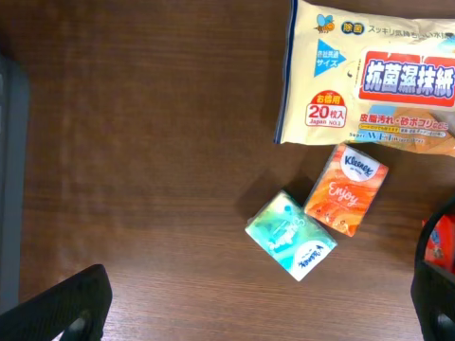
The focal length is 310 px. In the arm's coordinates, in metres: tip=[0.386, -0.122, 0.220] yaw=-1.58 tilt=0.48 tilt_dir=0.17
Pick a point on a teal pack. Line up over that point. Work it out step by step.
Teal pack: at (286, 232)
Spot straight below the gripper: (281, 209)
Error right in the image ≈ 0.005 m
Error up in the image ≈ -0.022 m
Image right, in the arm's axes = (cos(yaw), sin(yaw)) = (cos(-1.58), sin(-1.58)) = (-0.009, -1.000)
Image up, in the arm's axes = (-sin(yaw), cos(yaw)) = (1.000, -0.009)
Move = error right × image right + error up × image up = 0.005 × (-0.009, -1.000) + (-0.022) × (1.000, -0.009) = (-0.022, -0.005) m
New position = tip + move = (0.386, -0.122) + (-0.022, -0.005) = (0.364, -0.127) m
Distance to move = √((-0.022)² + (-0.005)²) = 0.023 m
Already lined up (within 0.02 m)? 0.023 ≥ 0.02, so no
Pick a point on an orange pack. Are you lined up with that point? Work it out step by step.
Orange pack: at (350, 181)
Spot straight below the gripper: (281, 209)
Error right in the image ≈ 0.065 m
Error up in the image ≈ 0.027 m
Image right, in the arm's axes = (cos(yaw), sin(yaw)) = (cos(-1.58), sin(-1.58)) = (-0.009, -1.000)
Image up, in the arm's axes = (-sin(yaw), cos(yaw)) = (1.000, -0.009)
Move = error right × image right + error up × image up = 0.065 × (-0.009, -1.000) + 0.027 × (1.000, -0.009) = (0.026, -0.065) m
New position = tip + move = (0.386, -0.122) + (0.026, -0.065) = (0.412, -0.187) m
Distance to move = √(0.026² + (-0.065)²) = 0.070 m
Lined up (within 0.02 m)? 0.070 ≥ 0.02, so no
